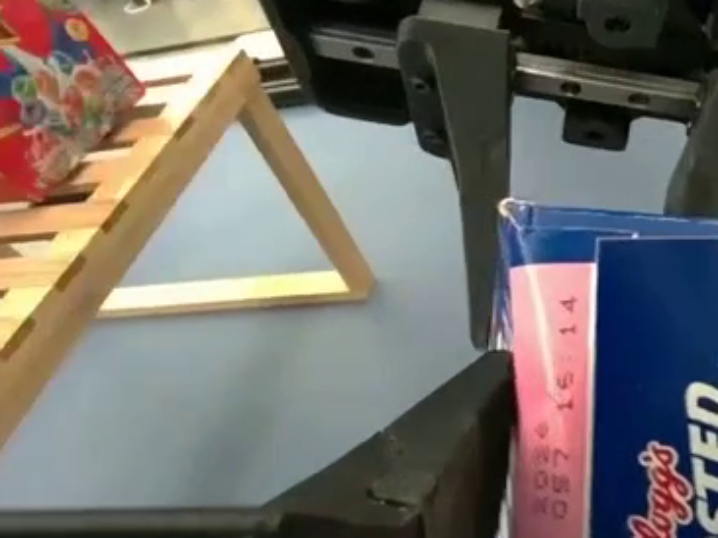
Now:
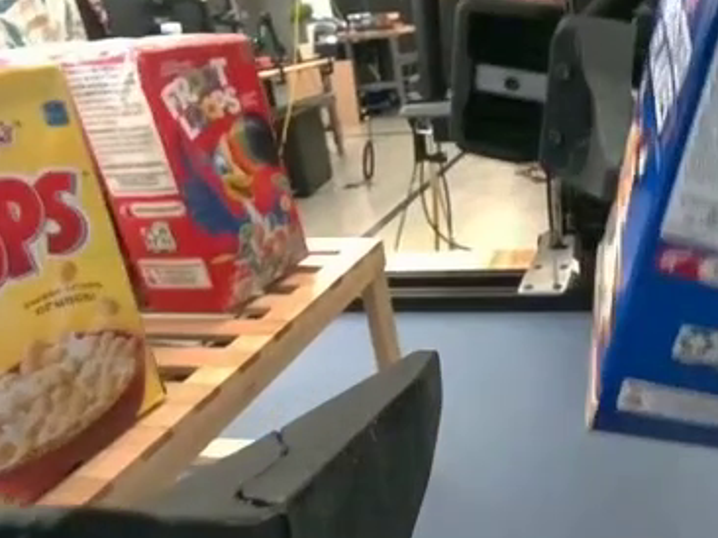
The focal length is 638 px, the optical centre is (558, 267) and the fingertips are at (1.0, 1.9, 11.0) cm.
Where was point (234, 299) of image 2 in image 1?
[43, 180]
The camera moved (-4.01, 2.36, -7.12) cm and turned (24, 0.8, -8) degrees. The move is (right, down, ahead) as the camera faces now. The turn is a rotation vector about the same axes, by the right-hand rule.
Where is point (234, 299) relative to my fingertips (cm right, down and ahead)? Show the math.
Match in image 1: (43, 180)
Lens distortion: small
With the camera's turn undone = (43, 180) rotated by (-24, -0.8, 8) degrees = (23, 377)
Parallax in x = 23 − 234 = -211 px
Pixels from centre = 23 − 558 = -535 px
Depth = (focal length × move right − pixels from centre × move ahead) / parallax = (638 × (-4.01) − (-535) × (-7.12)) / (-211) = (-2558.38 − 3809.2) / (-211) = -6367.58 / (-211) = 30.2 cm
Right of the camera ≈ -15.5 cm
Down from the camera ≈ 1.5 cm
From the fingertips = (right, down, depth) − fingertips = (-15.5, 1.5, 30.2) − (1.0, 1.9, 11.0) = (-16.5, -0.4, 19.2) cm
Is that point where the fingertips would close? no
